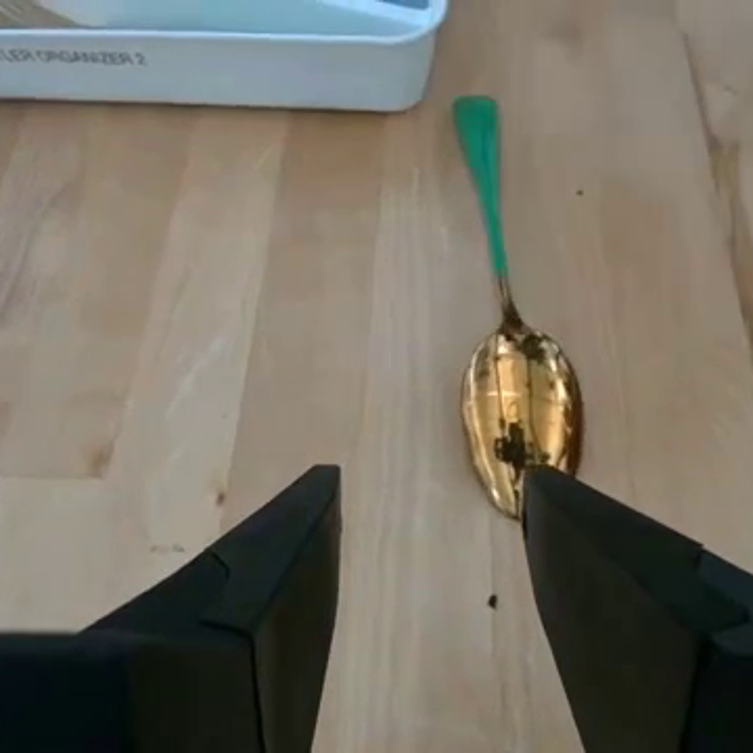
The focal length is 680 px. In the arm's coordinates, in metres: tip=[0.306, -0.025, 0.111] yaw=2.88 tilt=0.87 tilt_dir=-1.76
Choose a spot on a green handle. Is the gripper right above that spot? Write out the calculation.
Green handle: at (482, 160)
Going straight down, the gripper lands at: (445, 630)
Offset right in the picture ≈ 0.027 m
Offset up in the picture ≈ 0.194 m
Picture right, in the arm's axes = (cos(yaw), sin(yaw)) = (cos(2.88), sin(2.88)) = (-0.966, 0.259)
Picture up, in the arm's axes = (-sin(yaw), cos(yaw)) = (-0.259, -0.966)
Move = offset right × picture right + offset up × picture up = 0.027 × (-0.966, 0.259) + 0.194 × (-0.259, -0.966) = (-0.076, -0.180) m
New position = tip + move = (0.306, -0.025) + (-0.076, -0.180) = (0.230, -0.205) m
Length of the move = √((-0.076)² + (-0.180)²) = 0.195 m
Lined up (within 0.02 m)? 0.195 ≥ 0.02, so no
